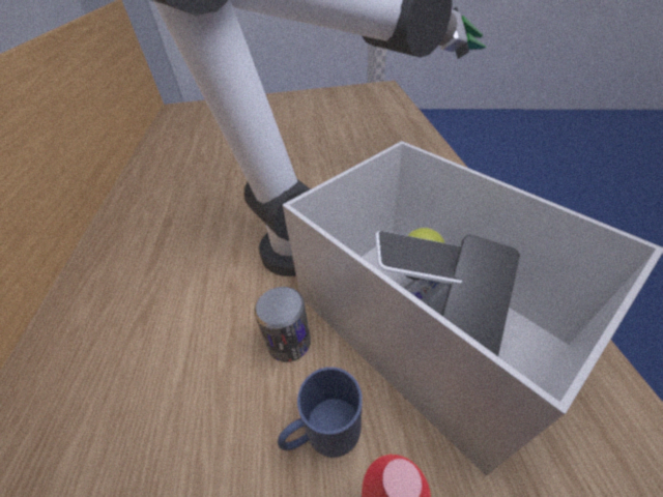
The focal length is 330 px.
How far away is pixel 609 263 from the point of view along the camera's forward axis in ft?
1.363

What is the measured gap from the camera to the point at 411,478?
0.261 m

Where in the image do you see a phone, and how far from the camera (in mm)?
(482, 290), 420 mm

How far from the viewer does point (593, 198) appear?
7.145 ft

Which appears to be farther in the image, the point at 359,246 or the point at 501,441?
the point at 359,246

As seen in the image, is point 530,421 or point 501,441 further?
point 501,441

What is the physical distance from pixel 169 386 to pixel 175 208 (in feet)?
1.594

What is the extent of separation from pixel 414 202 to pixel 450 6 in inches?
12.32

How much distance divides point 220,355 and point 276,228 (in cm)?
23.2

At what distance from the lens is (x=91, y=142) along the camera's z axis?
869 millimetres

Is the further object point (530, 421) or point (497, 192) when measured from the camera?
point (497, 192)

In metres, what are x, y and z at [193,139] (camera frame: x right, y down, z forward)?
(-0.477, -0.377, 1.128)

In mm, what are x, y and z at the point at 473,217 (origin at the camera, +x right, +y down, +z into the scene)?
(235, -50, 539)

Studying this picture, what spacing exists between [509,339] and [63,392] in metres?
0.716

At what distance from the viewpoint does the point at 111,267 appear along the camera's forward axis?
2.313 feet

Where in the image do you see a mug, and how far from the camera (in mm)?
[327, 412], 468 mm

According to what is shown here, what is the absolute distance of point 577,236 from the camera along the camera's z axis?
429 mm

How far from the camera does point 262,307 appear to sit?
18.74 inches

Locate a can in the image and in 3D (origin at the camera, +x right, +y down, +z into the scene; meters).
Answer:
(283, 323), at (-0.067, 0.104, 0.454)

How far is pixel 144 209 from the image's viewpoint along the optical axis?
33.45 inches
